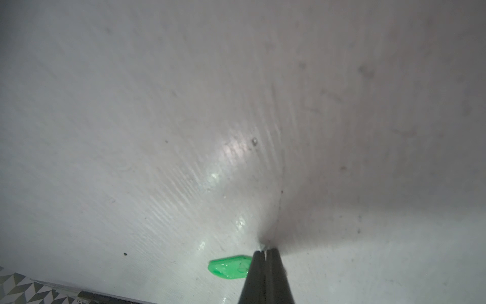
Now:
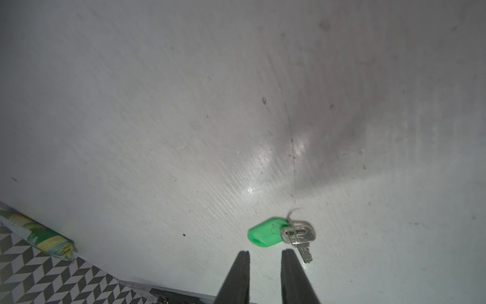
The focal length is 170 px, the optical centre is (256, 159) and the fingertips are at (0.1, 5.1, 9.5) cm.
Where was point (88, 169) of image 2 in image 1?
out of view
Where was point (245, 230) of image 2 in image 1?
[206, 260]
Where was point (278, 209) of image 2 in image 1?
[249, 249]
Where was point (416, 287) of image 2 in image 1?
out of view
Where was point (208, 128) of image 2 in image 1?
[166, 155]
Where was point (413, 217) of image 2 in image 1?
[391, 275]
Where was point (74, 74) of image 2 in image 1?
out of view
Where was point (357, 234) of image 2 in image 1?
[330, 280]
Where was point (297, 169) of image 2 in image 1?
[280, 219]
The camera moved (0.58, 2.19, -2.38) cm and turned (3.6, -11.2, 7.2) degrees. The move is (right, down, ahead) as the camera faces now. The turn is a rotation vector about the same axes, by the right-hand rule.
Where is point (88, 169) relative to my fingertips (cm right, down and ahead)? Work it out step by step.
Match in image 1: out of view, so can't triangulate
Depth by eye ≈ 15.5 cm
Right of the camera = (x - centre x) × depth / focal length = (88 - 256) × 15.5 / 170 = -15.3 cm
Down from the camera = (y - centre y) × depth / focal length = (169 - 159) × 15.5 / 170 = 0.9 cm
From the fingertips = (right, down, depth) - fingertips = (-15.3, 0.9, 15.5) - (0.1, 5.1, 9.5) = (-15.4, -4.2, 6.0) cm
Between the fingers? no
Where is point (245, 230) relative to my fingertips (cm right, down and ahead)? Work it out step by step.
Match in image 1: (206, 260)
Lens distortion: small
Corrected for the turn = (206, 260) rotated by (-3.6, 11.2, -7.2) degrees = (253, 275)
Parallax in y = 275 - 230 = 45 px
Pixels from centre = 275 - 159 = 116 px
Depth = (focal length × move down - pixels from centre × move ahead) / parallax = (170 × 2.19 - 116 × (-2.38)) / 45 = (372.3 - (-276.08)) / 45 = 648.38 / 45 = 14.4 cm
Right of the camera ≈ -0.9 cm
Down from the camera ≈ 5.6 cm
From the fingertips = (right, down, depth) - fingertips = (-0.9, 5.6, 14.4) - (0.1, 5.1, 9.5) = (-1.0, 0.5, 4.9) cm
Between the fingers? no
